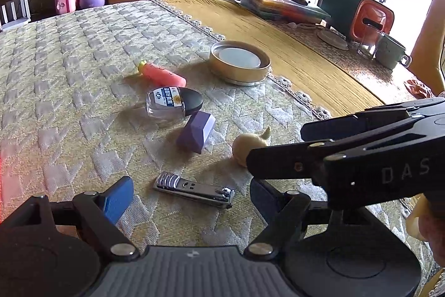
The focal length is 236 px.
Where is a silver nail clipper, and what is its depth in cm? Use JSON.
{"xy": [195, 190], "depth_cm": 15.7}
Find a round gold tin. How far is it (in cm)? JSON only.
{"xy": [240, 67], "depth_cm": 24.7}
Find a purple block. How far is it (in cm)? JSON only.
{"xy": [196, 134], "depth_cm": 18.3}
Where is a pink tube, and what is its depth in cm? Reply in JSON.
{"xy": [161, 73], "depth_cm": 24.1}
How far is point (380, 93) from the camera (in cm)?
32.1
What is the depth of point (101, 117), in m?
0.21
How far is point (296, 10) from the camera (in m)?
0.48
